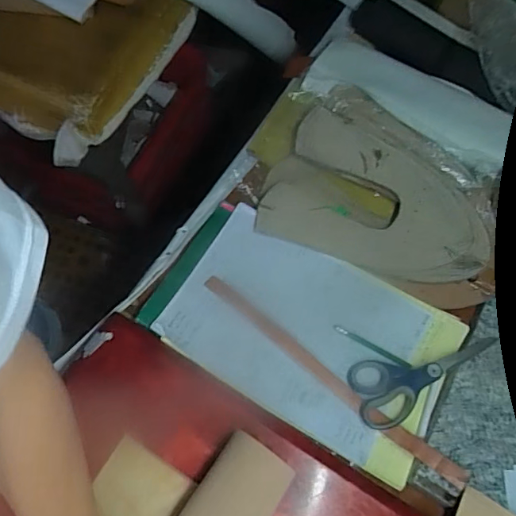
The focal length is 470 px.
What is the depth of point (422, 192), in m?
0.657
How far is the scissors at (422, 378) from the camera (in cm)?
57.3
